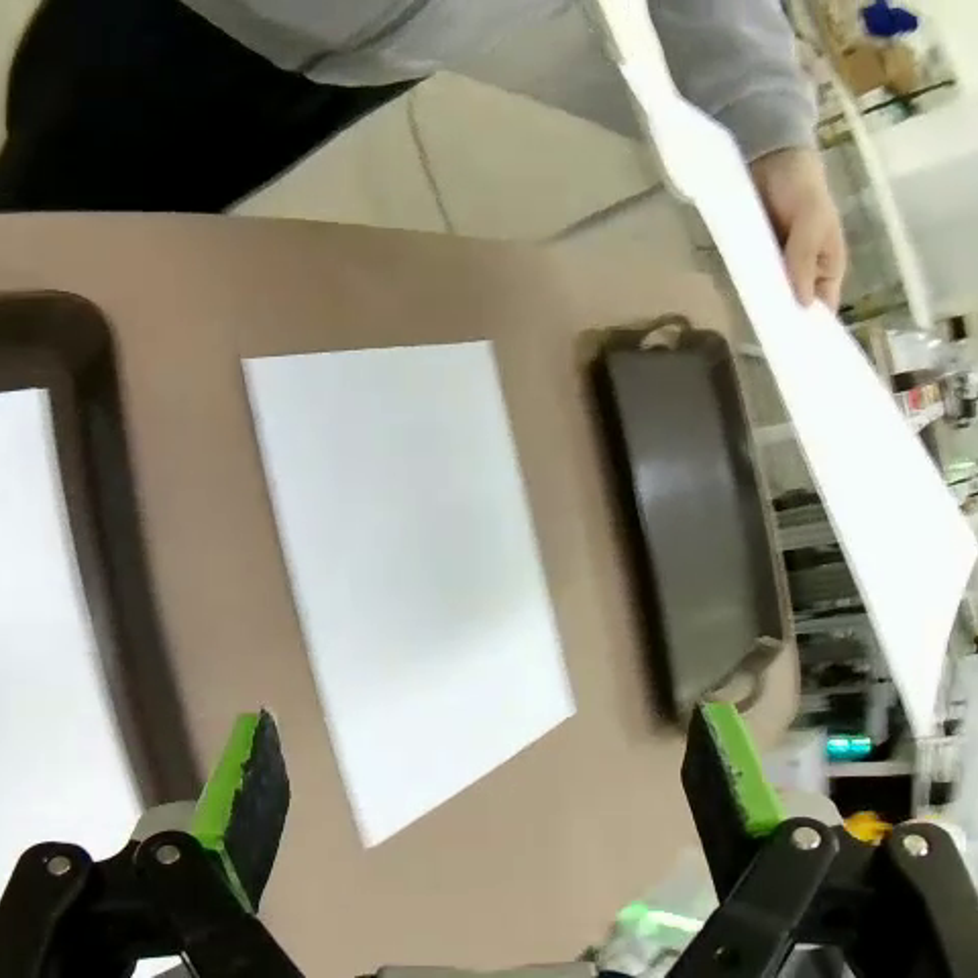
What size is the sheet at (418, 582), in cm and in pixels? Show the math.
Actual size ~ 29.6 cm
Endpoints: (364, 350), (465, 784)
Apparent size = sqrt((465 - 364)**2 + (784 - 350)**2) = 446 px
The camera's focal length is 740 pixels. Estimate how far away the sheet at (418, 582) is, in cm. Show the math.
Distance = focal length * actual size / apparent size = 740 * 29.6 / 446 = 49.1 cm
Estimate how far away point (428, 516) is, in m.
0.484
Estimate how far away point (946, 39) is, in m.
3.421
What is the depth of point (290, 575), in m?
0.401
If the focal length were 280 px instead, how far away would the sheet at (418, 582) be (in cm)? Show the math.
Distance = focal length * actual size / apparent size = 280 * 29.6 / 446 = 18.6 cm
